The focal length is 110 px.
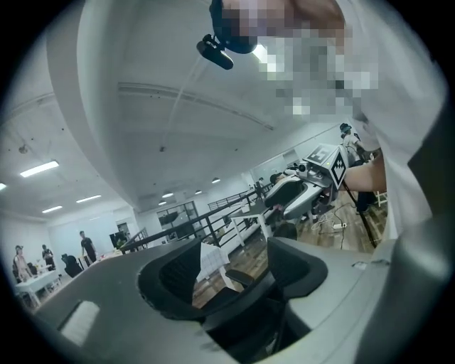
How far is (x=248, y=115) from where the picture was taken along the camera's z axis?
9.955ft

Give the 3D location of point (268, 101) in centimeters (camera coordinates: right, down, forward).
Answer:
(121.8, -256.4, 273.8)

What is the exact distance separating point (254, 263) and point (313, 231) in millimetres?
1154

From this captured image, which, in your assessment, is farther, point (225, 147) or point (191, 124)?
point (225, 147)

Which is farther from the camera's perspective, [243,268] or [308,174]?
[243,268]

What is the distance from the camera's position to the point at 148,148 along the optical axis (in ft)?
9.044

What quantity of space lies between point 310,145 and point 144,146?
237.65 inches

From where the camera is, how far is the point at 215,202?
251.26 inches

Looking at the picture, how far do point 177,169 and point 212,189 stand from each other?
2.654m

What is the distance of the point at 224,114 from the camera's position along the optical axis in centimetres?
289.1

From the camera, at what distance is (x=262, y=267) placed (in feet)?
4.322

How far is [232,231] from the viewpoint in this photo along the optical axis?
7.689ft

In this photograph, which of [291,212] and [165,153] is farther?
[165,153]

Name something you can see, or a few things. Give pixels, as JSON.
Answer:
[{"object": "armrest", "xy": [238, 274]}]

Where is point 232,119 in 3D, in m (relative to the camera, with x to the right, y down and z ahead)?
(0.130, -2.152, 3.279)

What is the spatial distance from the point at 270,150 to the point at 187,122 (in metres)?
3.904

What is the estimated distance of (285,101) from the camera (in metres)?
2.885

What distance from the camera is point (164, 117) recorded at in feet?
7.059
